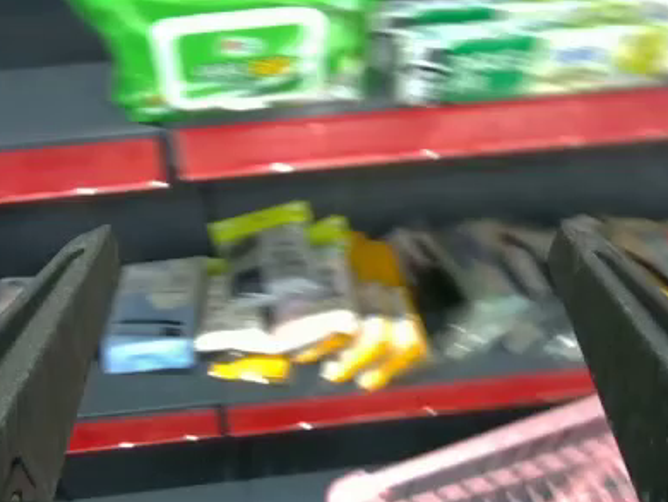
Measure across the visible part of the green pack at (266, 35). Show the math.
Physical size ≈ 18.5 cm
Edge pixels: (107, 44), (367, 30)
Size in the image = √((367 - 107)² + (44 - 30)²) = 260 px
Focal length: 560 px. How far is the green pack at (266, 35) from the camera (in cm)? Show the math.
Depth = focal length × physical size / size in the image = 560 × 18.5 / 260 = 39.8 cm
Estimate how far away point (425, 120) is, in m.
0.447
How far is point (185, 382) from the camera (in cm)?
77.7
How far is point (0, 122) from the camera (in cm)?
46.2
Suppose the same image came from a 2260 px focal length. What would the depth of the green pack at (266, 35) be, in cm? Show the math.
Depth = focal length × physical size / size in the image = 2260 × 18.5 / 260 = 160.8 cm
